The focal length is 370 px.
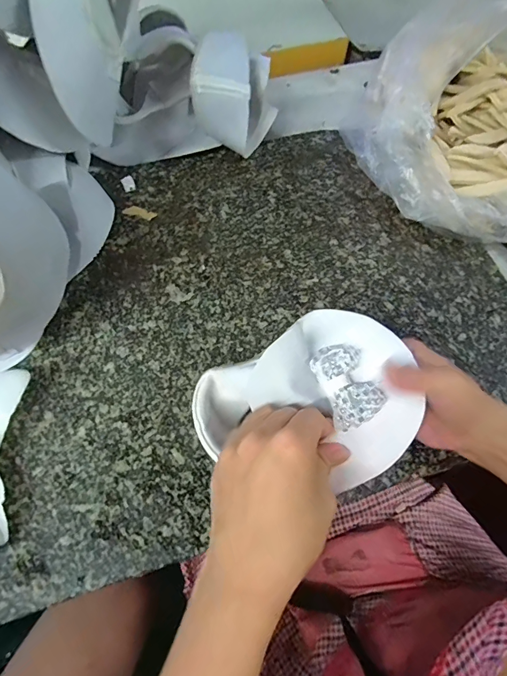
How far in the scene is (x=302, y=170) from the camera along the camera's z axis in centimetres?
41.0

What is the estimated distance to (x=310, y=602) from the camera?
368 mm

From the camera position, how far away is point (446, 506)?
40.9cm

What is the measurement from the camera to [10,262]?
22.7 centimetres

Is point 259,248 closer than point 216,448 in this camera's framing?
No

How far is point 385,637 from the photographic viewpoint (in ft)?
1.000

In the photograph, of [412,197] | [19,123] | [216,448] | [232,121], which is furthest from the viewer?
[232,121]

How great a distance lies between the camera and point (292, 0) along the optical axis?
54.9 cm

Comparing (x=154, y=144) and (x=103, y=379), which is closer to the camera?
(x=103, y=379)

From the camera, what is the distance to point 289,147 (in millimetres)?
423

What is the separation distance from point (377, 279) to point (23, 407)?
1.090 feet

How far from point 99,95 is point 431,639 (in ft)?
1.631

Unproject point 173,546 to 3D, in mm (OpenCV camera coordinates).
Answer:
(-58, 149, 266)

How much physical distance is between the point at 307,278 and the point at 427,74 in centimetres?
19.0

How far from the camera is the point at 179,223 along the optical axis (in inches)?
14.84

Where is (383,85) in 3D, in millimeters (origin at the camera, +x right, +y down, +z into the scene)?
(130, -252, 371)

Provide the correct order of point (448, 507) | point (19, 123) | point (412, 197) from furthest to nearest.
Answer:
point (448, 507) → point (412, 197) → point (19, 123)

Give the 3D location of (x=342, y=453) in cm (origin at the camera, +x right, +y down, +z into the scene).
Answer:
(5.7, 7.5, 23.9)

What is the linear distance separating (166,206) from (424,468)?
342 mm

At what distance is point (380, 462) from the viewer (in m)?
0.253

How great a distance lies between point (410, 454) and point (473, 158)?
0.944ft

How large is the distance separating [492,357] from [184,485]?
0.942ft

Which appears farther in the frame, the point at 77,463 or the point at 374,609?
the point at 374,609
